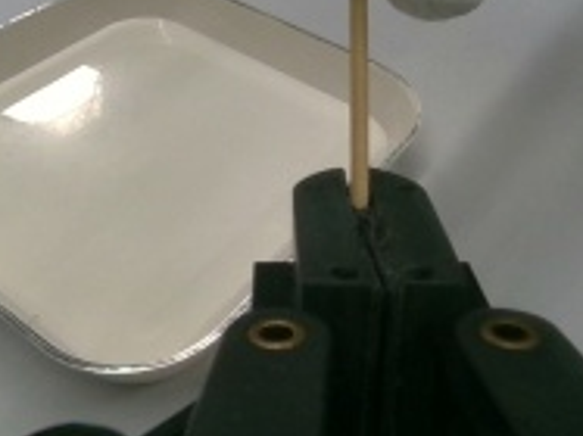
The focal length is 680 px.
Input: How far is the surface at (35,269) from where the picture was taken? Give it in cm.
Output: About 19 centimetres.
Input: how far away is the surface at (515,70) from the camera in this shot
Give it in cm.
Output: About 28 centimetres.
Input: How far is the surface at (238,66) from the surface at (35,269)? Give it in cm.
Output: About 12 centimetres.
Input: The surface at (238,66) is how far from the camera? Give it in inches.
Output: About 10 inches.
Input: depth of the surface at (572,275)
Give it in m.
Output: About 0.21 metres.
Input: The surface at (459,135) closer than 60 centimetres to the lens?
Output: Yep.
